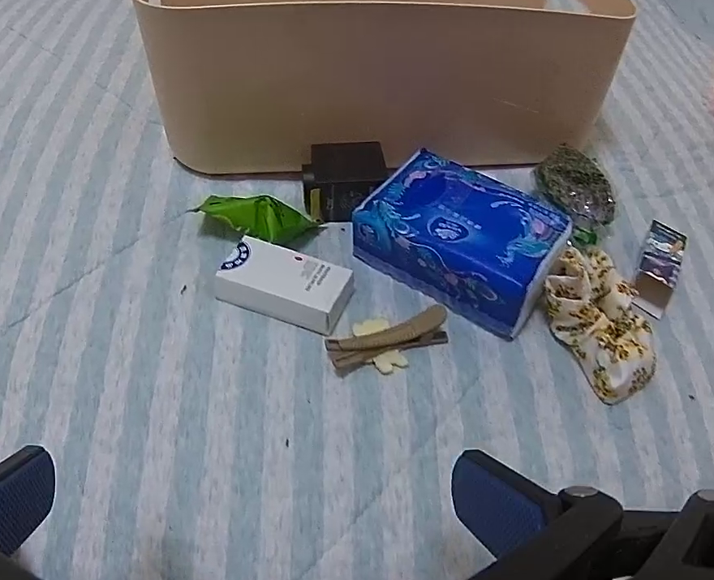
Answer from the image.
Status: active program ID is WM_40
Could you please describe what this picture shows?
A robot gripper's view of small items, including a blue tissue pack, a white box, a green packet, a black box and a floral scrunchie, lying in front of a beige bin.
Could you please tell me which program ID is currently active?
It is WM_40.
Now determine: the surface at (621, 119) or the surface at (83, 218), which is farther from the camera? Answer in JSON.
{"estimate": "surface at (621, 119)"}
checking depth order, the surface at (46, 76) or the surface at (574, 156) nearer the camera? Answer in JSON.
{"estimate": "surface at (574, 156)"}
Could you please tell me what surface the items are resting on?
They are resting on a light blue and white striped fabric cover.
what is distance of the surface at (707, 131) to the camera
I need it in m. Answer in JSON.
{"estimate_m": 0.424}
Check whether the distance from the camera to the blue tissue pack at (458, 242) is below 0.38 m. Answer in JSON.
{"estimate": true}
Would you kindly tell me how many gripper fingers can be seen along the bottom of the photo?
Two gripper fingers can be seen.
